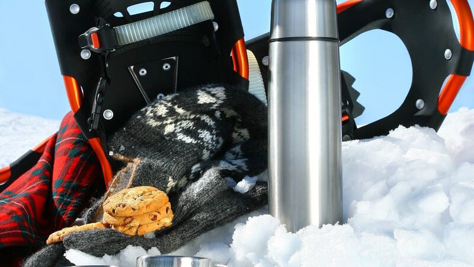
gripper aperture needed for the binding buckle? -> 29 mm.
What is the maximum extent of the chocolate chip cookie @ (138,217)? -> 67 mm.
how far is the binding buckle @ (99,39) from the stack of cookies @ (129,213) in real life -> 226 mm.
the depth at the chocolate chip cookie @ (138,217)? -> 919 mm.
